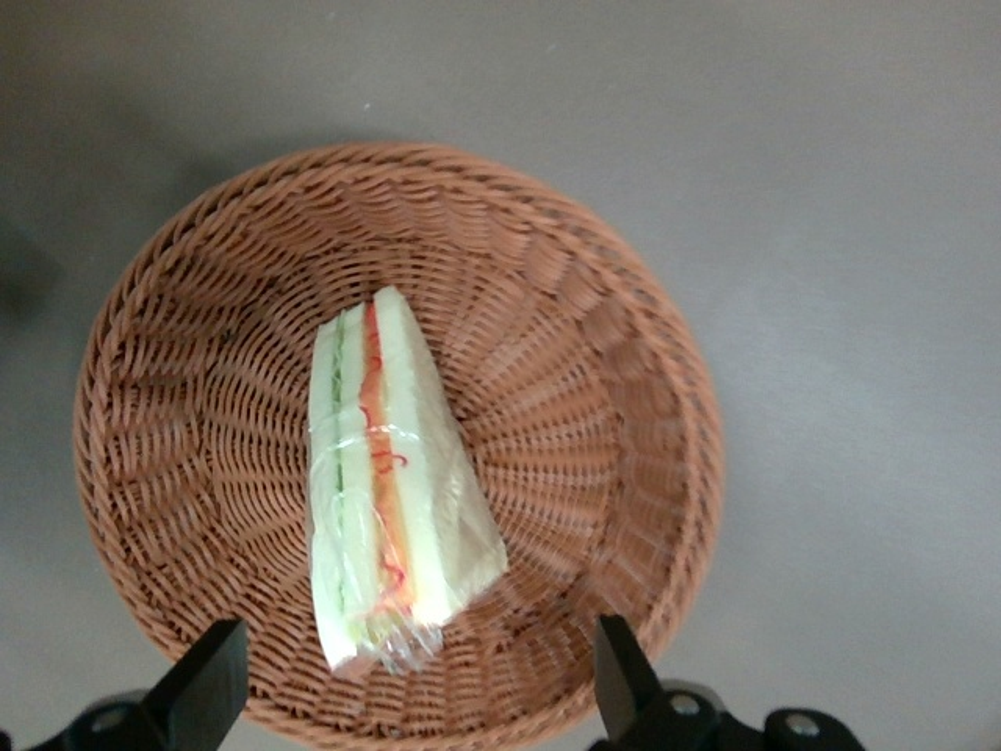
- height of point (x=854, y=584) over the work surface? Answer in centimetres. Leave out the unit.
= 0.0
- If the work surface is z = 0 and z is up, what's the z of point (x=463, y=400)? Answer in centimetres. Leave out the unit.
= 1.5
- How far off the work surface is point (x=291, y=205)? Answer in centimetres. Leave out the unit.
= 4.4
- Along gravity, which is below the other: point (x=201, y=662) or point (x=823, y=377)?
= point (x=823, y=377)
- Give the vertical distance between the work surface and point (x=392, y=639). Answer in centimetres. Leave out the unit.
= 12.7
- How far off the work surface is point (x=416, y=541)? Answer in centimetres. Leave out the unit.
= 11.1
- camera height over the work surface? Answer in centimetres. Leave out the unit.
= 30.5
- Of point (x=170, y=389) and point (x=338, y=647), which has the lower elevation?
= point (x=170, y=389)
